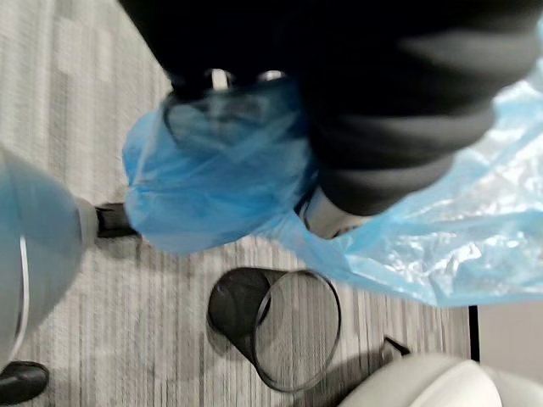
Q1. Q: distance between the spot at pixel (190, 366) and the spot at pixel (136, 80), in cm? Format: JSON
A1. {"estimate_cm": 68.4}

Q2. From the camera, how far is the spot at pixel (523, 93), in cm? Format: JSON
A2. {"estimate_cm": 12.6}

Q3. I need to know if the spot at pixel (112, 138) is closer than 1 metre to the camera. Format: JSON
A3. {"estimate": true}

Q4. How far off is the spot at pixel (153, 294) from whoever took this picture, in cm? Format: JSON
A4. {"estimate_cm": 58.5}

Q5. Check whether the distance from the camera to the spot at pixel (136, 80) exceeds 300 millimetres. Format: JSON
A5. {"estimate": true}

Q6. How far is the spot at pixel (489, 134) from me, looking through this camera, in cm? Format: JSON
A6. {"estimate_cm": 12.9}

